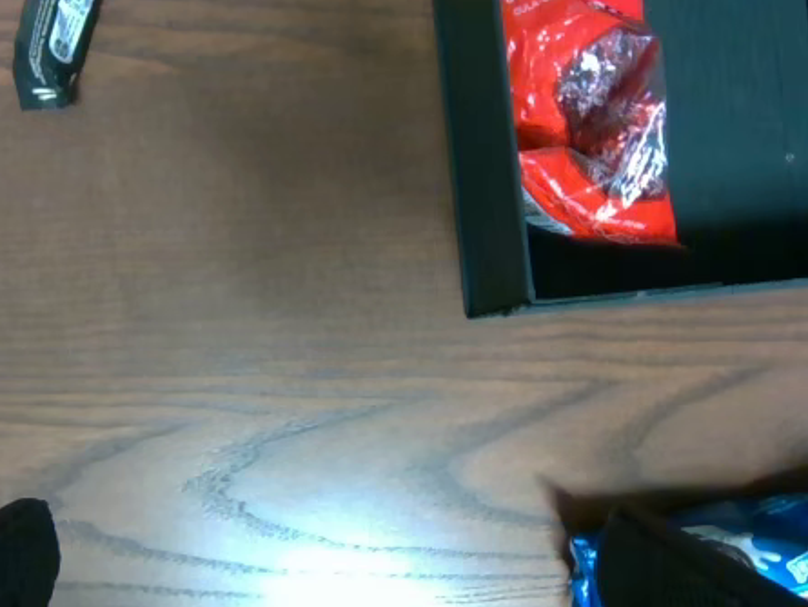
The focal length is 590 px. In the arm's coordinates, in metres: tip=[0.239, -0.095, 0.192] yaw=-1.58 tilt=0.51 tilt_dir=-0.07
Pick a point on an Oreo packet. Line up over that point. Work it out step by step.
Oreo packet: pixel (37, 71)
Spot straight below the gripper: (305, 416)
Offset right in the picture ≈ -0.132 m
Offset up in the picture ≈ 0.165 m
Picture right, in the arm's axes = (cos(yaw), sin(yaw)) = (cos(-1.58), sin(-1.58)) = (-0.009, -1.000)
Picture up, in the arm's axes = (-sin(yaw), cos(yaw)) = (1.000, -0.009)
Move = offset right × picture right + offset up × picture up = -0.132 × (-0.009, -1.000) + 0.165 × (1.000, -0.009) = (0.166, 0.131) m
Goal = tip + move = (0.239, -0.095) + (0.166, 0.131) = (0.405, 0.036) m
Length of the move = √(0.166² + 0.131²) = 0.211 m
Lined up before the move (within 0.02 m)? 0.211 ≥ 0.02, so no
